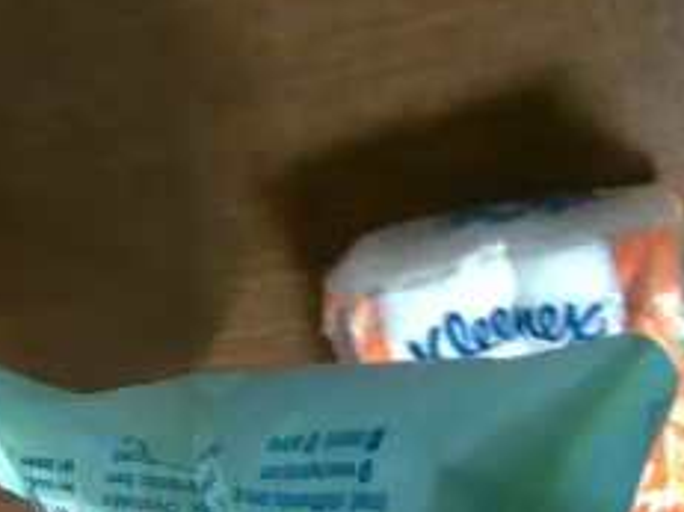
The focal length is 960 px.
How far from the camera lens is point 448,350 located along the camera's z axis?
0.467 feet

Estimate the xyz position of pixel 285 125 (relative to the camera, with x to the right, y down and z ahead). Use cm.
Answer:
(-0.9, -2.1, 15.8)

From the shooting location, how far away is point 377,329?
14.6 centimetres

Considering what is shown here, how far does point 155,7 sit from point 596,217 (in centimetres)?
7.5

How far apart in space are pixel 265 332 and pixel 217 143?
35 mm

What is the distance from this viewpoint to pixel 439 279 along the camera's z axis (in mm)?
142

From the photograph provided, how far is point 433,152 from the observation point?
0.156m

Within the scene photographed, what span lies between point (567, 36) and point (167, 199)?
7.0 cm

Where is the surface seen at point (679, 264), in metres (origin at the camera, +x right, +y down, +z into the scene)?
(0.049, 0.001, 0.137)

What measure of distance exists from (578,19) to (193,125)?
0.206ft

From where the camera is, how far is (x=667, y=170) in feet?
0.497

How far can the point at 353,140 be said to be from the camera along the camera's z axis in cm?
15.7

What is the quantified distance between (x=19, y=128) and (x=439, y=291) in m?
0.076

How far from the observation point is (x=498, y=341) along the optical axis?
140 mm

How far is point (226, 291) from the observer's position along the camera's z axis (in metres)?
0.170

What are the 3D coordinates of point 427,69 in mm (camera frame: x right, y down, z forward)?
(14, -28, 151)

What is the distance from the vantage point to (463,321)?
0.142 meters
